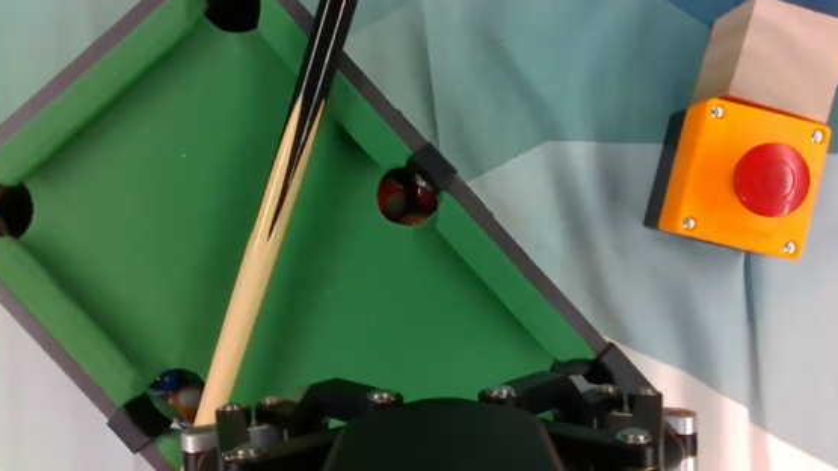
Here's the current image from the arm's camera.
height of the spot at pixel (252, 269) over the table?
Its height is 8.3 centimetres.
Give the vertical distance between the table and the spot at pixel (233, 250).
Its height is 5.3 centimetres.
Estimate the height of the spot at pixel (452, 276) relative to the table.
It's 5.0 centimetres up.
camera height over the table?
It's 44.4 centimetres up.
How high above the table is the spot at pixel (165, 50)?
It's 6.8 centimetres up.
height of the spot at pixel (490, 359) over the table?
Its height is 5.0 centimetres.
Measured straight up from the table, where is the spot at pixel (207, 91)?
Its height is 5.5 centimetres.
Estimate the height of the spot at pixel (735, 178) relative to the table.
Its height is 7.7 centimetres.
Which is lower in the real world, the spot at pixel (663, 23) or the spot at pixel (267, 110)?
It's the spot at pixel (663, 23).
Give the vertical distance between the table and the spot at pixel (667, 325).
Its height is 0.0 centimetres.
